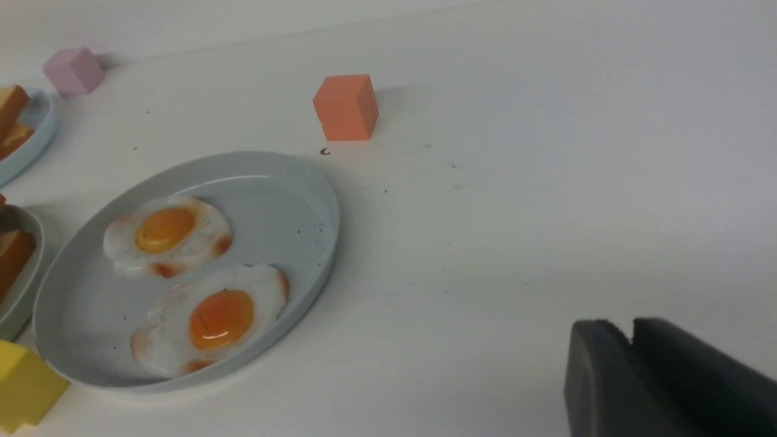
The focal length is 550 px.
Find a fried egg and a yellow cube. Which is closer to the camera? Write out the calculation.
Fried egg: at (171, 235), depth ~ 35.8 cm
Yellow cube: at (33, 386), depth ~ 28.4 cm
Compare the depths: 28.4 < 35.8
Closer: yellow cube
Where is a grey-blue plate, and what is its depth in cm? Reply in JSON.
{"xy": [268, 190], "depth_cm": 38.4}
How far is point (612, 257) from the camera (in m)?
0.290
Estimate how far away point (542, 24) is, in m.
0.476
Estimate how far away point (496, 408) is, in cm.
24.5
